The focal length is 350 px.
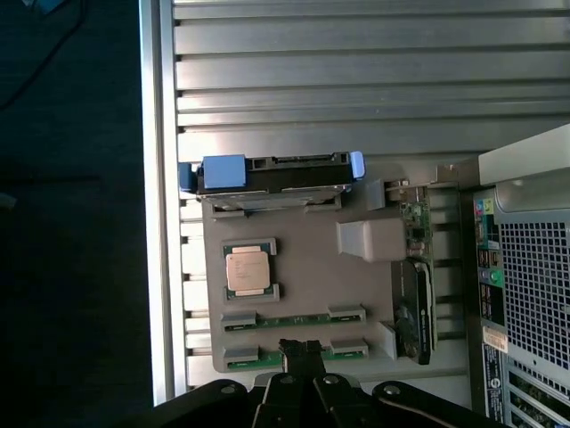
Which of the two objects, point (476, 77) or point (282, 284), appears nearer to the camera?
point (282, 284)

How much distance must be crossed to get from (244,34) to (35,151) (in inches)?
48.07

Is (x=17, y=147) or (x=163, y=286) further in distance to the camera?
(x=17, y=147)

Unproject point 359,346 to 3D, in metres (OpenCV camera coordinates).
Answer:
(0.075, 0.129, 0.351)

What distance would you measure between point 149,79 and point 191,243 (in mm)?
186

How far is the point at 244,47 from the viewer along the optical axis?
1.275ft

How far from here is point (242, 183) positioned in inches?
8.63

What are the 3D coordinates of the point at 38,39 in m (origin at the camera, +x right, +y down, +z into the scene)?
(-0.914, -0.664, 1.292)

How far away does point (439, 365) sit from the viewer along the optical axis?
1.239 ft

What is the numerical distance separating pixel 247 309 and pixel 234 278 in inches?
1.51

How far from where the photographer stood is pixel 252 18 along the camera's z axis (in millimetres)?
391

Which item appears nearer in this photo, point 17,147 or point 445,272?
point 445,272

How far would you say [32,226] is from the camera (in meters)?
1.241

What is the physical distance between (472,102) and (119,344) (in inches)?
50.17

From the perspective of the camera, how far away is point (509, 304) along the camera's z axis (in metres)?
0.319

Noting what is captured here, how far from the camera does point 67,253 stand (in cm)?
123.4

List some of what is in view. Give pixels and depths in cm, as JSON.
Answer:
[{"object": "processor chip", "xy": [249, 270], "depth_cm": 35.5}, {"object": "upright expansion card", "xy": [414, 285], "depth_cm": 30.4}, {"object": "silver hard drive", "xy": [272, 174], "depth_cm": 22.5}]

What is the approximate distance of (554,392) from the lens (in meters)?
0.289
